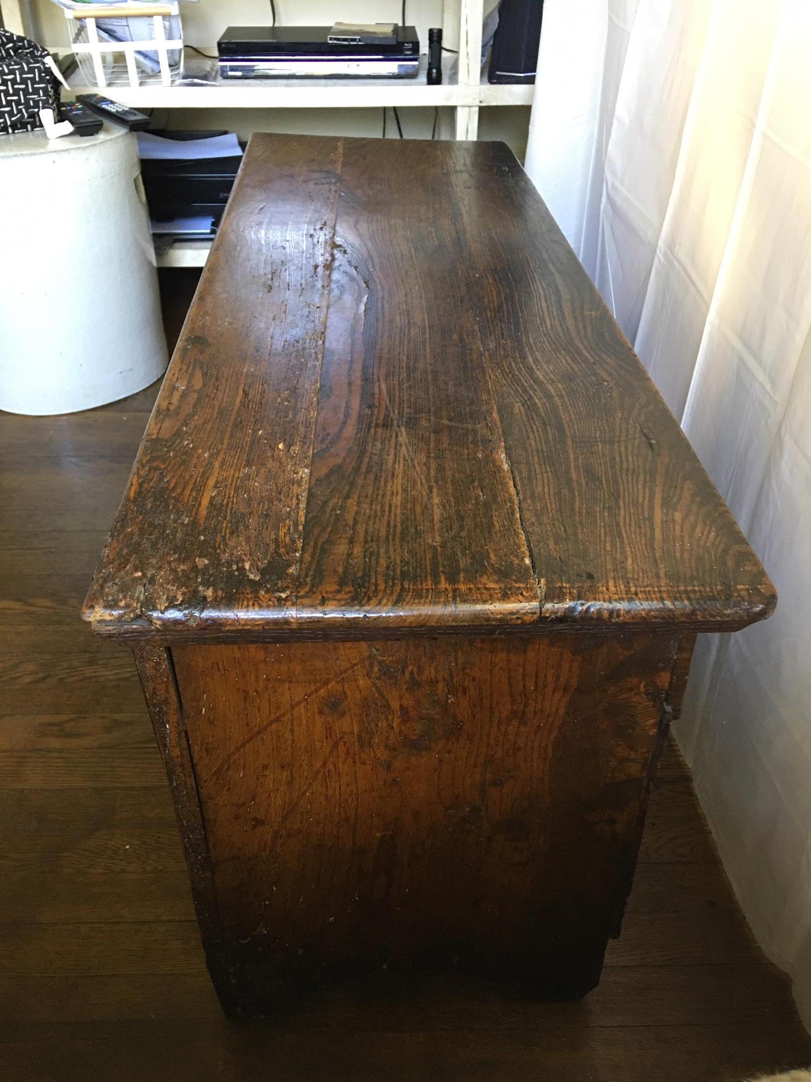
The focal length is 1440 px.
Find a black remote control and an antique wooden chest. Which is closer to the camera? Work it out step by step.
Black remote control: pixel (115, 111), depth ≈ 269.9 cm
Antique wooden chest: pixel (409, 577), depth ≈ 156.2 cm
Depths: 156.2 < 269.9
Answer: antique wooden chest
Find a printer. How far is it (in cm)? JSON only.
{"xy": [189, 178], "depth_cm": 304.6}
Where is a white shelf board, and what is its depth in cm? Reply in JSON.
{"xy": [306, 92], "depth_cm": 279.4}
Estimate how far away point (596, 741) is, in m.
1.665
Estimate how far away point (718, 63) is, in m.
1.957
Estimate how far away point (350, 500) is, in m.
1.636
